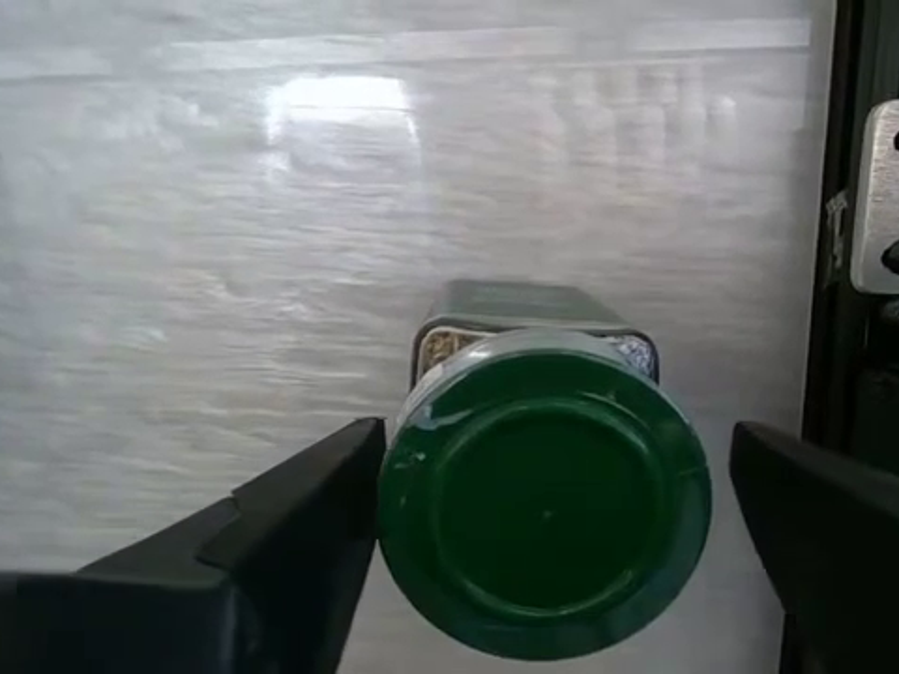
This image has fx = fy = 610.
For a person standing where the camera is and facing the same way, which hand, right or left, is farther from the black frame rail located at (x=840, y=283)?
left
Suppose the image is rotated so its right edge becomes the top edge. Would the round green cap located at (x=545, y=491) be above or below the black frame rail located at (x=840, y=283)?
below
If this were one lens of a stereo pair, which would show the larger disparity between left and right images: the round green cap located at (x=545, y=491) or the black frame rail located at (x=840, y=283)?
the round green cap
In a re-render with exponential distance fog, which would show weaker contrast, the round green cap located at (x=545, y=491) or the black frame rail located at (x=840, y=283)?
the black frame rail
